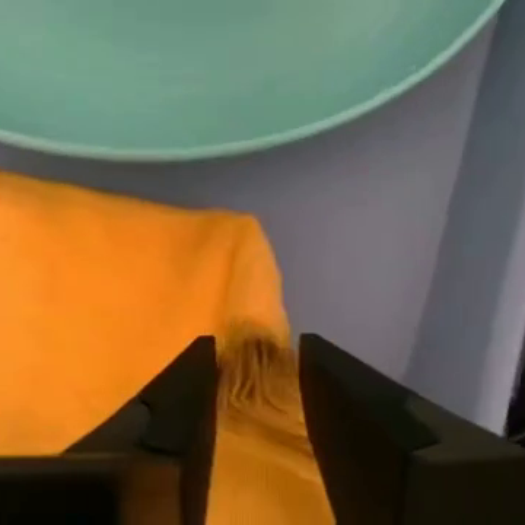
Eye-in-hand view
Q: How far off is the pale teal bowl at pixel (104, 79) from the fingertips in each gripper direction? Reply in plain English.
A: In the tool frame, the pale teal bowl is offset from the fingertips by 4.2 cm to the left, 6.0 cm up and 5.6 cm forward.
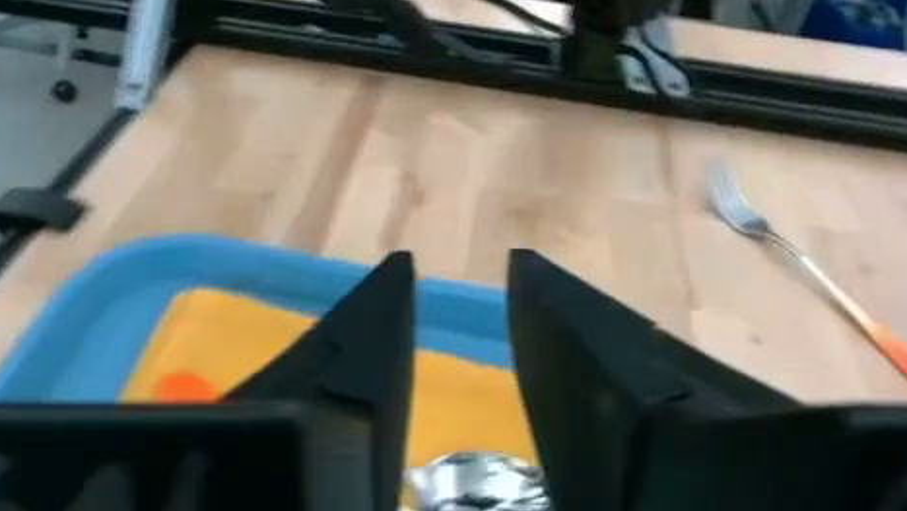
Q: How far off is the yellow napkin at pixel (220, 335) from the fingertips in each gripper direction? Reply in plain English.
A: In the tool frame, the yellow napkin is offset from the fingertips by 10.8 cm to the left, 15.2 cm down and 19.3 cm forward.
